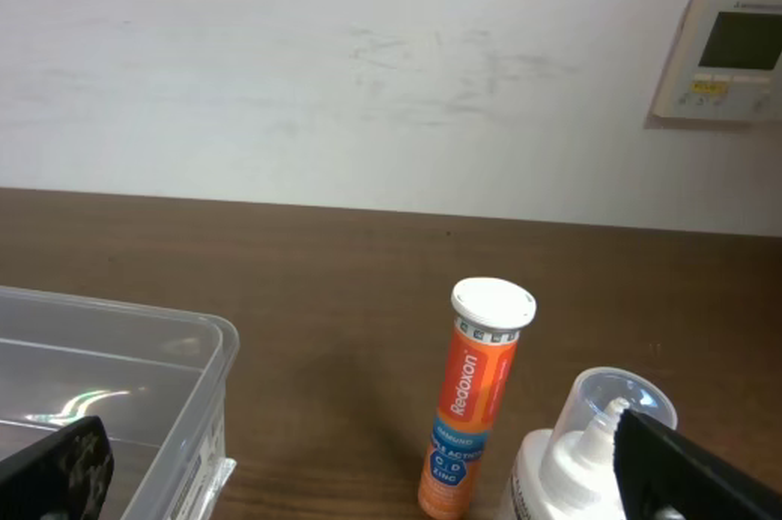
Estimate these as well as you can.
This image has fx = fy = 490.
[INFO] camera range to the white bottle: 16.5 centimeters
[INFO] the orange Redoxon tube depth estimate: 19.7 centimeters
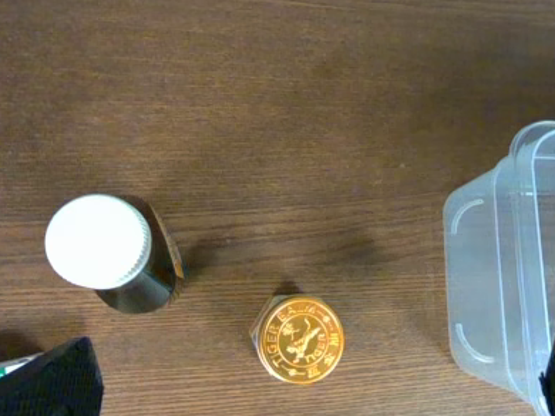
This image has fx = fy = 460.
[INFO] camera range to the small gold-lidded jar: 21.0 centimeters
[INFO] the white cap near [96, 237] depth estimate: 14.6 centimeters
